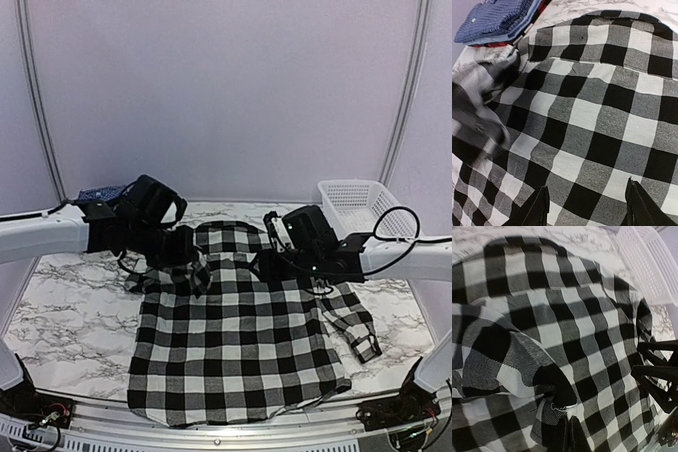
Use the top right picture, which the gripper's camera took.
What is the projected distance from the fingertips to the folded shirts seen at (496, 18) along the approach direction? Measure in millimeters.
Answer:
Approximately 310 millimeters.
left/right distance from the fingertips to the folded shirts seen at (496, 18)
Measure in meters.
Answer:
Close to 0.202 meters left.
